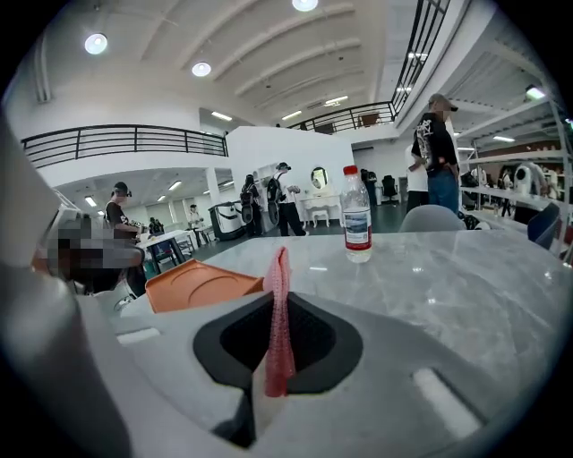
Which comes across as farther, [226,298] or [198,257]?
[198,257]

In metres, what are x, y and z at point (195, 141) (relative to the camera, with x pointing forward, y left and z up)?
(3.652, 2.901, 2.815)

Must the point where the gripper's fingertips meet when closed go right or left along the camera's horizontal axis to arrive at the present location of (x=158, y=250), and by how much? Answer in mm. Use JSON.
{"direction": "left", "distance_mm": 2216}

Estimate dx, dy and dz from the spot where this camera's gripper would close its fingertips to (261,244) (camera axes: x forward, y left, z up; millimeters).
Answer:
(489, 85, -31)

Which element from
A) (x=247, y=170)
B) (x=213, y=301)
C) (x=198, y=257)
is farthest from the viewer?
(x=247, y=170)

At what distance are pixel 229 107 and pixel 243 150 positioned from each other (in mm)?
2925

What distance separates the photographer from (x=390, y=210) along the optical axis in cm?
355.3

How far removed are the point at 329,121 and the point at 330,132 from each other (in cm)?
57.6

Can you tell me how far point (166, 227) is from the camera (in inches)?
93.38

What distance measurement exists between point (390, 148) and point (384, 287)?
19.997ft

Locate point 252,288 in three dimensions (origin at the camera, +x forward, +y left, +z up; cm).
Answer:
(16.8, 3.9, -8.3)

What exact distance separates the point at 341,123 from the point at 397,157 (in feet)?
8.123

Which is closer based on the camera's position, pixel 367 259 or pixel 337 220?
pixel 367 259

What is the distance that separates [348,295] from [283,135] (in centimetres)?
418.5

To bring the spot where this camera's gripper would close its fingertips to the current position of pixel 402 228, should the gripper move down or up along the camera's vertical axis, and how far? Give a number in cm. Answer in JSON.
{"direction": "up", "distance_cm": 4.1}

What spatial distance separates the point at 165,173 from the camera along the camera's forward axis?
318.7cm

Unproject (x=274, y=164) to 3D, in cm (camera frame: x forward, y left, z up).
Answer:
(370.4, 23.0, 177.8)

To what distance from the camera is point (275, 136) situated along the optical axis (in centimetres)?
352.2

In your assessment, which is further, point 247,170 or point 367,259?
point 247,170

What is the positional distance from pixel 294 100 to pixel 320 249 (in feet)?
28.080

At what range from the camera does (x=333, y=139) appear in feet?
9.734

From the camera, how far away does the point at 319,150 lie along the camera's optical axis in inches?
125.33

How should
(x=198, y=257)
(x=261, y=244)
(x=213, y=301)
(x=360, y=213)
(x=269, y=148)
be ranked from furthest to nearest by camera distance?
(x=269, y=148)
(x=198, y=257)
(x=261, y=244)
(x=360, y=213)
(x=213, y=301)

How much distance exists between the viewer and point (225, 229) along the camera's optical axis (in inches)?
144.14

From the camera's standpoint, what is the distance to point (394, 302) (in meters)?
0.165

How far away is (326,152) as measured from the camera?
3.128m

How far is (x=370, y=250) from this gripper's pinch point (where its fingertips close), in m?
0.286
